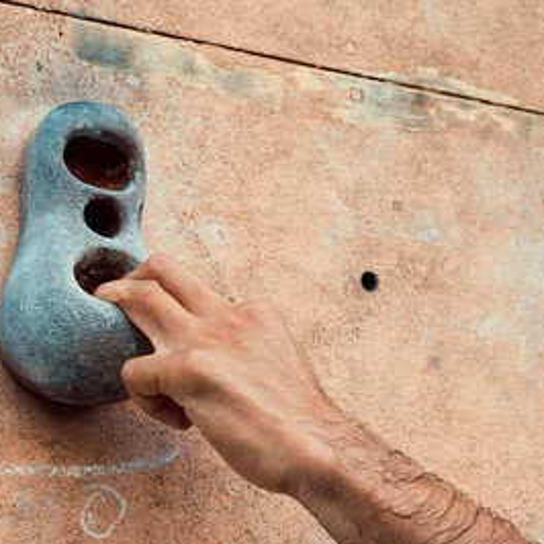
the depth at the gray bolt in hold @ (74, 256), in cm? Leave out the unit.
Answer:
108.4
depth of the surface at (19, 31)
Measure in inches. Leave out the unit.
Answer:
46.7
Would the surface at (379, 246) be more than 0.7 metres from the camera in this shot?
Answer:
yes
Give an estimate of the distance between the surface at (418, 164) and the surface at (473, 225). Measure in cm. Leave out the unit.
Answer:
6.9
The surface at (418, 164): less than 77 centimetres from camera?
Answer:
no
